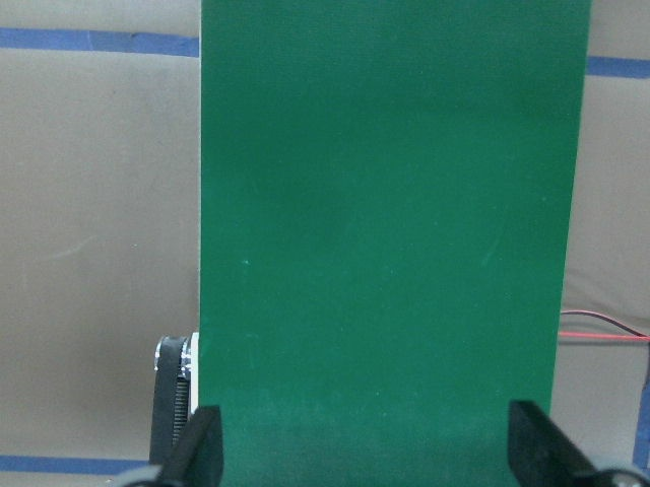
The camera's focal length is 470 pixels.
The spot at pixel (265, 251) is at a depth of 19 cm.
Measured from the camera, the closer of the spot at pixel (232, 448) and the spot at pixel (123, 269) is the spot at pixel (232, 448).
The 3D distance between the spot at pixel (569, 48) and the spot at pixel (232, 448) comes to 21 cm.
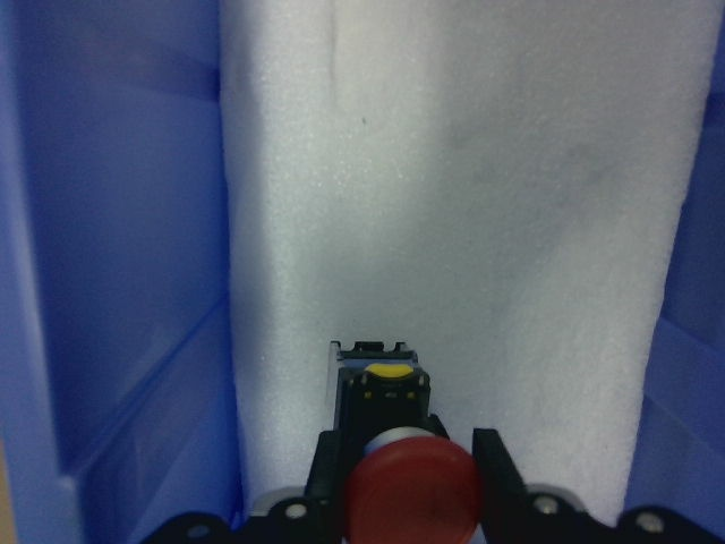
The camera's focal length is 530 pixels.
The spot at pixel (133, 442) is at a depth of 13 cm.
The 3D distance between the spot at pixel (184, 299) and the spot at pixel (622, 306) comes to 16 cm.
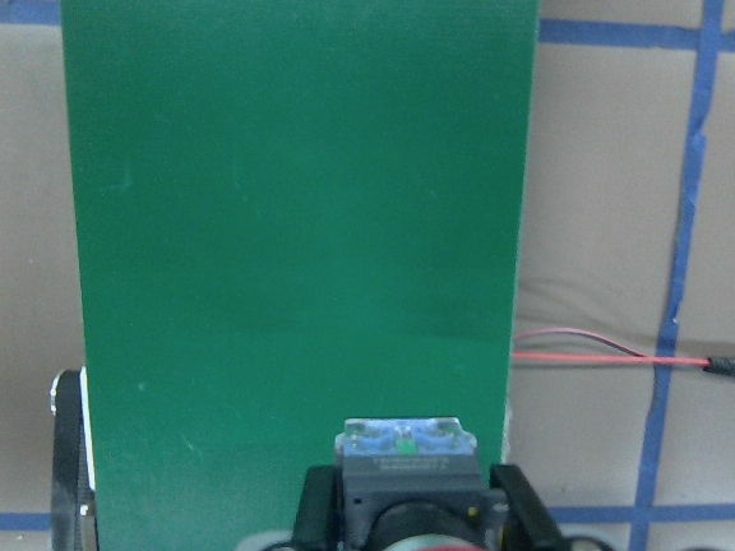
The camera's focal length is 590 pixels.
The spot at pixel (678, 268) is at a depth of 32 cm.
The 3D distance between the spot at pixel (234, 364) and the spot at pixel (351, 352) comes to 4 cm.
